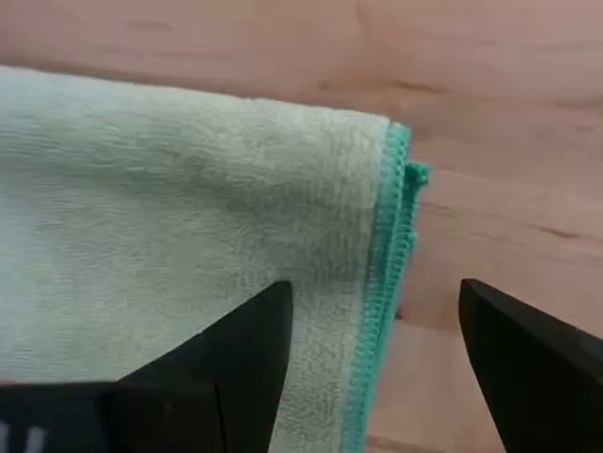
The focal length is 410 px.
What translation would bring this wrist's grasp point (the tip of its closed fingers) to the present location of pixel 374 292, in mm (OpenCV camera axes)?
(-1, -1, 1)

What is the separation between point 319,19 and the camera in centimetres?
9.9

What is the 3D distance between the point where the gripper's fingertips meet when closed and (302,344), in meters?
0.027

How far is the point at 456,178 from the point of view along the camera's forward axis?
0.337ft

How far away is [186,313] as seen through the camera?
0.409 ft

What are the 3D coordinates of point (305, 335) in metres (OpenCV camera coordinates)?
(0.002, 0.031, 0.117)

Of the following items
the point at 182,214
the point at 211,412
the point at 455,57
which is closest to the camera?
the point at 211,412

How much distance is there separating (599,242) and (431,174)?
0.048 metres

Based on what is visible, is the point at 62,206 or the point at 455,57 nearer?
the point at 455,57

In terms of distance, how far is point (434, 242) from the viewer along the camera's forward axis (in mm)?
109

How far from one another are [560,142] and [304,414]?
0.104 meters

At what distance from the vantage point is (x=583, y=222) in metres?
0.099

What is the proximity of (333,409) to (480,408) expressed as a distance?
4.6 cm

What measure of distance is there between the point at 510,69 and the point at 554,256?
0.050 metres

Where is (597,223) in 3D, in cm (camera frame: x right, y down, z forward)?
(7.7, -0.1, 9.8)

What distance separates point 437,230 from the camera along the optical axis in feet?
0.354

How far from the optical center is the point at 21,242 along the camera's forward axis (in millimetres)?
130

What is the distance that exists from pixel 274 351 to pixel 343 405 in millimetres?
45

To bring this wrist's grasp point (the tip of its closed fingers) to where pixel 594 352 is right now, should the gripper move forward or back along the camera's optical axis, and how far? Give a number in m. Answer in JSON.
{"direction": "back", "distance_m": 0.047}

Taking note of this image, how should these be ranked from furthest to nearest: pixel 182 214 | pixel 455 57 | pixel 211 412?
pixel 182 214 > pixel 455 57 > pixel 211 412

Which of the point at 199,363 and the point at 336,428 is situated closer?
the point at 199,363

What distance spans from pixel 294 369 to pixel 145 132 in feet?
0.252

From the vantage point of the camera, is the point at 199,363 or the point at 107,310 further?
the point at 107,310

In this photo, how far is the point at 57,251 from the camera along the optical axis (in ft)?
0.422

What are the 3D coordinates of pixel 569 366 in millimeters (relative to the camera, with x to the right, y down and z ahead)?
(41, 22, 58)

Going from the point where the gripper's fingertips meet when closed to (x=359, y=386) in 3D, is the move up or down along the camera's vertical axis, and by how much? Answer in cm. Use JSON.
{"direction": "down", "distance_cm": 2.8}

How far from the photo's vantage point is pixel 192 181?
11.1 cm
